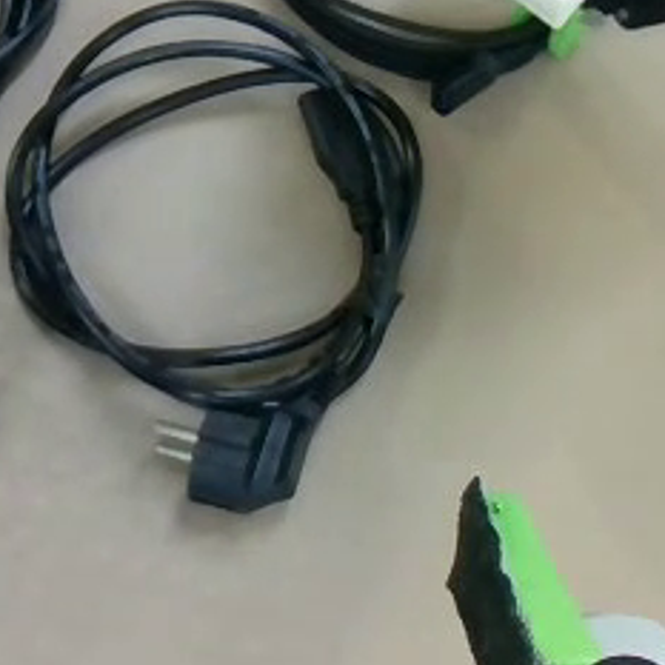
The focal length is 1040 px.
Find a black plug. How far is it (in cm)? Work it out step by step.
Location: (244, 455)
Edge pixels: (238, 413), (248, 512)
Span in pixels = sqrt((248 - 238)^2 + (512 - 413)^2) = 100 px
Actual span ≈ 3.4 cm
Depth = focal length * actual span / span in pixels = 1040 * 3.4 / 100 = 35.4 cm
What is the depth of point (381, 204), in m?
0.383
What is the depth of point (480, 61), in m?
0.404
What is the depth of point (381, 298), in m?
0.373
